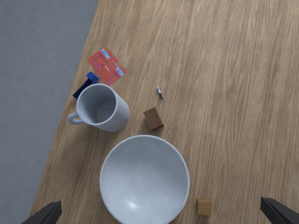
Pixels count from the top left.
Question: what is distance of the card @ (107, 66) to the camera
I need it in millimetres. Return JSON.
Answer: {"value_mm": 473}

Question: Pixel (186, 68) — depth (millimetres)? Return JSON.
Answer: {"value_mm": 448}

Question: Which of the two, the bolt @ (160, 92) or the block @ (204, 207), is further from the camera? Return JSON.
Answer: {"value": "bolt"}

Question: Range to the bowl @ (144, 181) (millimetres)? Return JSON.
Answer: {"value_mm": 406}

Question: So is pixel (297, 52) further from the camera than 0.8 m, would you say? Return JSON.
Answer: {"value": false}

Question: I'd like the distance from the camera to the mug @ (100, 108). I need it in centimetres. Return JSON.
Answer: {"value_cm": 45}

